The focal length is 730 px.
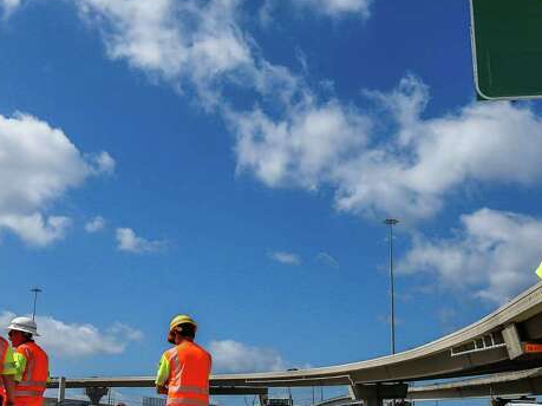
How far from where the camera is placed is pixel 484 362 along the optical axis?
43.6 meters

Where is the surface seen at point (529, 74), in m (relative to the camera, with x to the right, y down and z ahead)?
(3.17, -1.59, 8.70)

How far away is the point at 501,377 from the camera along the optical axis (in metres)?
66.7

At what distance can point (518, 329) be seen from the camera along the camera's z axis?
35.3 m

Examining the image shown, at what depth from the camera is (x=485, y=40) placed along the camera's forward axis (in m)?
8.94

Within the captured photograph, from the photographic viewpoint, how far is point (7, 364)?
811 cm

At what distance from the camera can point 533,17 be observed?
8.93 m

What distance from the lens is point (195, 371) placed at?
6.84 metres

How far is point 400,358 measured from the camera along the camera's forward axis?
62448 millimetres

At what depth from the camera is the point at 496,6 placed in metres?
9.12

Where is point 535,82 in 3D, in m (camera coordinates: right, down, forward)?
(3.23, -1.49, 8.65)

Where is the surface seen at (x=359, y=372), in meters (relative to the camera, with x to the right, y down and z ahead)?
(9.41, 18.04, 76.33)
